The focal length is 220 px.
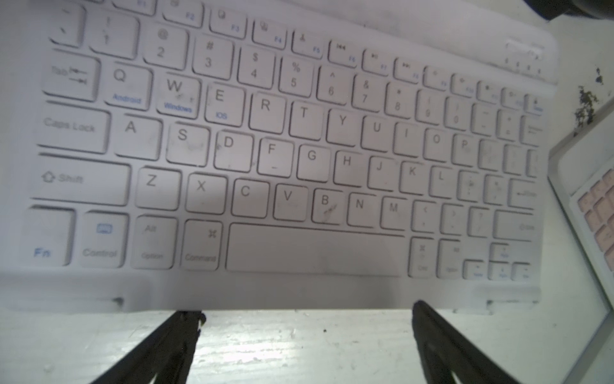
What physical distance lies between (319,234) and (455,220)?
75 mm

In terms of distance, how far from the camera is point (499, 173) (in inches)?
4.94

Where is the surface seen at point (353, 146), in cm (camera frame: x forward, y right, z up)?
(11.4, 2.6, 2.2)

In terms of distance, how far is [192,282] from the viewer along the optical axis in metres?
0.094

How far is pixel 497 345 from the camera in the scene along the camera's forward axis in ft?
0.513

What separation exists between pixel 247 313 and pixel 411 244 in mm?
95

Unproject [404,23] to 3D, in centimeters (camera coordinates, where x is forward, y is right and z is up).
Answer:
(12.2, 5.6, 8.8)

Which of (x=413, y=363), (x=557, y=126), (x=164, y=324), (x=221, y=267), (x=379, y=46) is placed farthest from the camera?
(x=557, y=126)

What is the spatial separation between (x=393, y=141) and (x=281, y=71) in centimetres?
6.9

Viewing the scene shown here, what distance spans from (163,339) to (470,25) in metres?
0.210

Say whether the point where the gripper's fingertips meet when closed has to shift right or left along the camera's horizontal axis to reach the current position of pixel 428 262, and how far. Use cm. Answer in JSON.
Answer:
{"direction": "right", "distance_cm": 6.3}

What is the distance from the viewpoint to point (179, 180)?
9.6 centimetres

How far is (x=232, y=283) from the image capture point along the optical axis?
0.326ft

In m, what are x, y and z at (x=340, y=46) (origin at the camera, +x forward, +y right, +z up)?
(0.114, 0.019, 0.071)

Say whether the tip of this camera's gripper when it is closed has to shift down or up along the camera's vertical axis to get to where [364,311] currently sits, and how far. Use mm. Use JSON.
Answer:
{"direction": "down", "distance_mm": 20}

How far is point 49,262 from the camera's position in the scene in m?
0.082

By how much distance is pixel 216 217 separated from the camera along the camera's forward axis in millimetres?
99

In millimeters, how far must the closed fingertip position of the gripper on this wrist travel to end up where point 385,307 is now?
42

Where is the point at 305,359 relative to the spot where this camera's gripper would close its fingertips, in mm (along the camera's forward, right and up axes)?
(31, -1, -42)

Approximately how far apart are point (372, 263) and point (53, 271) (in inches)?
5.29

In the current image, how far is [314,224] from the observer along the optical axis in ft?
0.358

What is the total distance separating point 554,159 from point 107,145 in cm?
28.5

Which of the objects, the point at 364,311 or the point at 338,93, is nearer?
the point at 338,93

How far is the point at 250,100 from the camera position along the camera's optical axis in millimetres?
103

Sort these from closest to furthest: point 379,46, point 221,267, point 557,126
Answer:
point 221,267, point 379,46, point 557,126

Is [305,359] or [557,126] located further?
[557,126]

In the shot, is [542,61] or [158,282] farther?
[542,61]
